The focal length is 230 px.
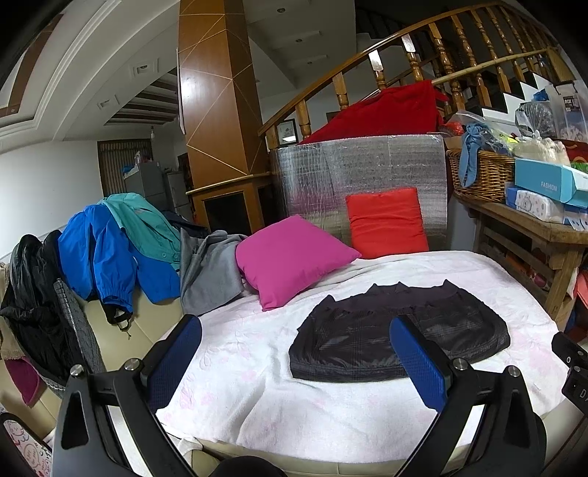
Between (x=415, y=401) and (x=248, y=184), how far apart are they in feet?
3.664

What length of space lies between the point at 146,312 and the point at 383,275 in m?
0.854

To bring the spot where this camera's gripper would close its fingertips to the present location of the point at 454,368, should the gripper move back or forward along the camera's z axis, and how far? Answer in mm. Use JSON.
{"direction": "back", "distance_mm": 70}

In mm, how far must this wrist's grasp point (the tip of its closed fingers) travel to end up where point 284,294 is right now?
620

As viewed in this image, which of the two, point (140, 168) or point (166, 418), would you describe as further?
point (140, 168)

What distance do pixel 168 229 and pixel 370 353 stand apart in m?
0.867

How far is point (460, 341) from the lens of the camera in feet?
1.152

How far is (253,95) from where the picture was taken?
45.76 inches

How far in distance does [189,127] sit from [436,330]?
1435mm

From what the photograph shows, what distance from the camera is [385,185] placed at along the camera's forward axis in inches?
44.62

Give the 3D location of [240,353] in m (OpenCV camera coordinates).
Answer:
(-0.141, 0.271, 0.545)

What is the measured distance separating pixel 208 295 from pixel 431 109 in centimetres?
143.6

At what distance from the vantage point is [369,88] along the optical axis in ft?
11.084

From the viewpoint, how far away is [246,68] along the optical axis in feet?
3.447

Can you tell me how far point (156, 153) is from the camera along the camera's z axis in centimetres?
417.7

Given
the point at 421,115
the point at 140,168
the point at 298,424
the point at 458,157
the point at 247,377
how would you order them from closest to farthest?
the point at 298,424 < the point at 247,377 < the point at 458,157 < the point at 421,115 < the point at 140,168

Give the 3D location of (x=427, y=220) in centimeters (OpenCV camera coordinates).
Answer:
(76.2, -17.7, 111.1)

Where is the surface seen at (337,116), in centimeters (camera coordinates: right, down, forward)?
(24.3, -74.6, 106.5)

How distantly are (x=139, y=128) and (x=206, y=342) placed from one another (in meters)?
5.182

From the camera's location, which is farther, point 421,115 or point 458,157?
point 421,115

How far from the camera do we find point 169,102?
303.9cm

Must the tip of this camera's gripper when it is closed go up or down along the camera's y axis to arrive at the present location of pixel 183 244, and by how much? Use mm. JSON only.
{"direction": "up", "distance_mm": 65}

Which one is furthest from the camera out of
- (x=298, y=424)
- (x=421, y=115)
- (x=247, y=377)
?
(x=421, y=115)

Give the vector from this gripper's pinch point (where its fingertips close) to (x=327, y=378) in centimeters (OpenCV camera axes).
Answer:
(6.8, 21.9, 26.5)

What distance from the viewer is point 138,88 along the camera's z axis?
6.604ft

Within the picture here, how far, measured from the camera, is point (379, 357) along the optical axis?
379 mm

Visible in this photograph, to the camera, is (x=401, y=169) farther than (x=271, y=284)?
Yes
